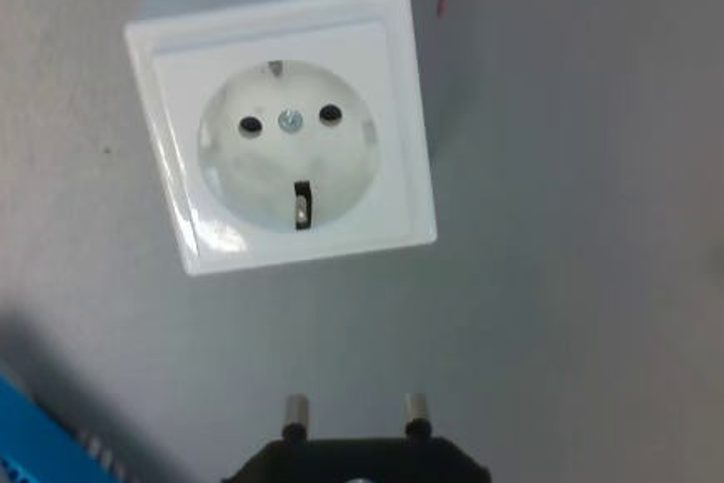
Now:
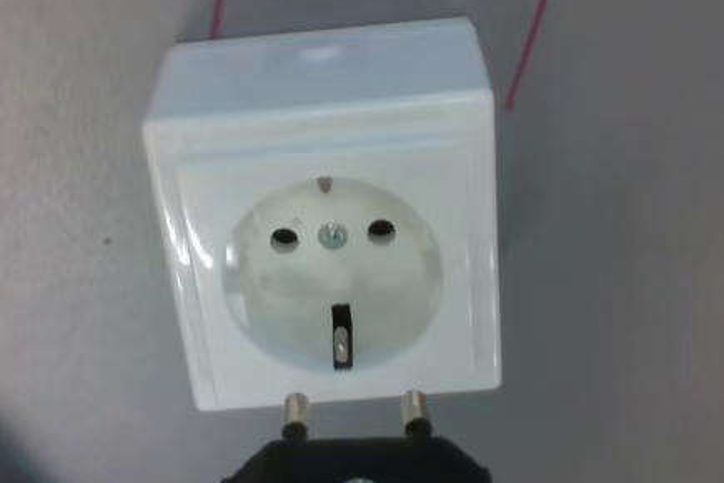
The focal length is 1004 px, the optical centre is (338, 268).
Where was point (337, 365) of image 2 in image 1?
[298, 226]
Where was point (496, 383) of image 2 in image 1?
[430, 239]
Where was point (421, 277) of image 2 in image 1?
[365, 149]
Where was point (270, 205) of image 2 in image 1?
[236, 95]
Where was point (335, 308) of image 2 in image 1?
[297, 185]
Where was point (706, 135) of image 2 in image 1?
[610, 29]
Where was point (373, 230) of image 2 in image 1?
[324, 115]
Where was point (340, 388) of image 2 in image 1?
[300, 246]
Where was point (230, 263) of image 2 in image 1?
[204, 143]
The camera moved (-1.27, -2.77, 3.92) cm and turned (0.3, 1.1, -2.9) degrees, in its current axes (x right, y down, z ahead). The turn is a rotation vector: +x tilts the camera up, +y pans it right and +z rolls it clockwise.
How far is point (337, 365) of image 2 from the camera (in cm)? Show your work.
In image 1: (298, 226)
Lens distortion: small
Without the rotation = (298, 226) rotated by (-0.3, -1.1, 2.9) degrees = (281, 229)
Shift in y = 229 − 365 = -136 px
Pixels from centre = 229 − 268 = -39 px
Depth = (focal length × move down − pixels from centre × move ahead) ÷ shift = (1004 × (-2.77) − (-39) × 3.92) ÷ (-136) = (-2781.08 − (-152.88)) ÷ (-136) = -2628.2 ÷ (-136) = 19.3 cm
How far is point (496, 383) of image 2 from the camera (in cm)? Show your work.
In image 1: (430, 239)
Lens distortion: small
Without the rotation = (430, 239) rotated by (-0.3, -1.1, 2.9) degrees = (412, 248)
Shift in y = 248 − 383 = -135 px
Pixels from centre = 248 − 268 = -20 px
Depth = (focal length × move down − pixels from centre × move ahead) ÷ shift = (1004 × (-2.77) − (-20) × 3.92) ÷ (-135) = (-2781.08 − (-78.4)) ÷ (-135) = -2702.68 ÷ (-135) = 20.0 cm
